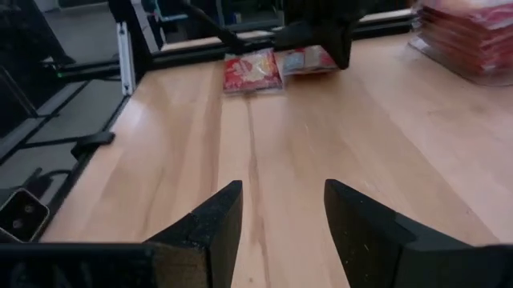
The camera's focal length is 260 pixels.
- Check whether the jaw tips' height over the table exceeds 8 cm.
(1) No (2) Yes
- (2) Yes
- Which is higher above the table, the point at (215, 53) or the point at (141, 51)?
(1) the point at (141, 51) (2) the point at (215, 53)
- (1) the point at (141, 51)
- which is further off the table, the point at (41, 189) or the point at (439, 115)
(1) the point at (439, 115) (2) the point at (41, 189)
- (2) the point at (41, 189)
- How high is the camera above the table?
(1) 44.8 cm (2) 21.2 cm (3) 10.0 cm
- (2) 21.2 cm
